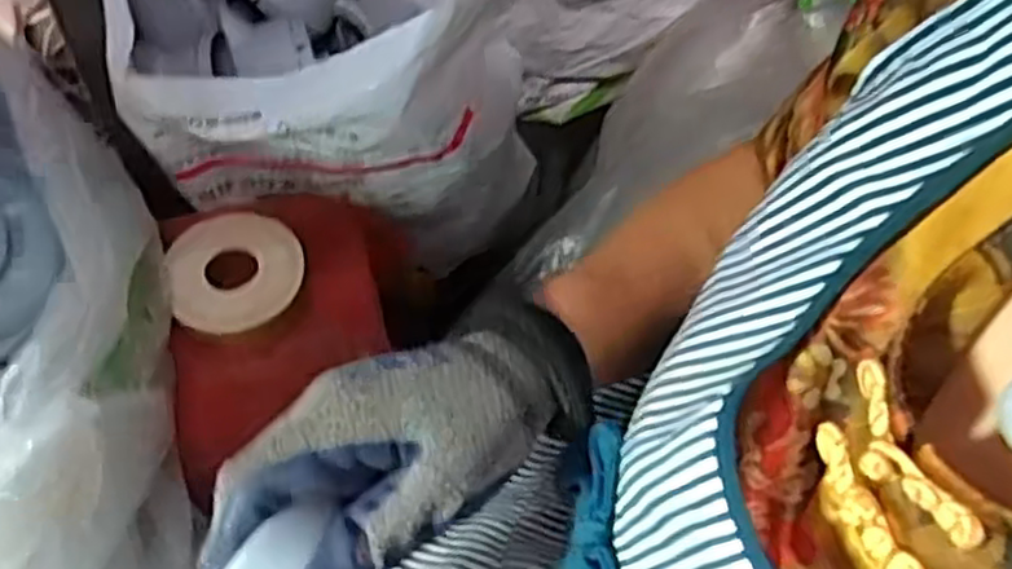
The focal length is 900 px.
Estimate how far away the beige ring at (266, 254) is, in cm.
62.6
